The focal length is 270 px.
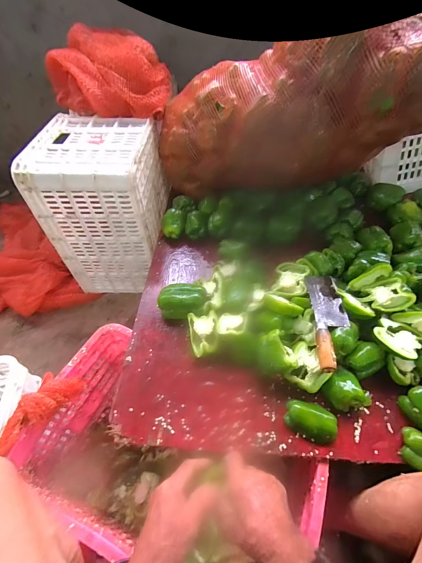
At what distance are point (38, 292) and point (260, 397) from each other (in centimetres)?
83.2

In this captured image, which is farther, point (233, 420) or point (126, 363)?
point (126, 363)

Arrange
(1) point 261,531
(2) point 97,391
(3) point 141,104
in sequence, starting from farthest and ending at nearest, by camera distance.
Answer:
(3) point 141,104 > (2) point 97,391 > (1) point 261,531

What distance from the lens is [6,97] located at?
113.7cm

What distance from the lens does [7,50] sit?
1.022 metres

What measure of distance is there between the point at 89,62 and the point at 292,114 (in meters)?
0.602

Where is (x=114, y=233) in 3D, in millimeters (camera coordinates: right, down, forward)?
(-279, -138, 784)

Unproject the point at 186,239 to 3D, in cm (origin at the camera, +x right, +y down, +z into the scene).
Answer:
(-7.1, -12.4, 80.4)

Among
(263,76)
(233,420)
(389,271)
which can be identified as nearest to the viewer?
(233,420)

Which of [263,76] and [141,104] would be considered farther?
[141,104]

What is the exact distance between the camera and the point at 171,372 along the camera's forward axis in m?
0.564

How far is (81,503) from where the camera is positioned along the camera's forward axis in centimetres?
56.6

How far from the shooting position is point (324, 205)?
773 mm

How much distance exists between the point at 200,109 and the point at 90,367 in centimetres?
68.5

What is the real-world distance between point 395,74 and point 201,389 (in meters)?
0.706

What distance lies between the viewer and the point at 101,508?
577mm

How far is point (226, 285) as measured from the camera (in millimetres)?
642

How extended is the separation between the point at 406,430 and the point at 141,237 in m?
0.741

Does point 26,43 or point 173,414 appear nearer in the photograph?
point 173,414

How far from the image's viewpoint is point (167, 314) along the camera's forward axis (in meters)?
0.618

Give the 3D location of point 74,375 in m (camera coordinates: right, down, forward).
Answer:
(-0.299, 0.206, 0.596)

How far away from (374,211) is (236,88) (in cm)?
52.9

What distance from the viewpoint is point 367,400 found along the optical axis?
51.1cm
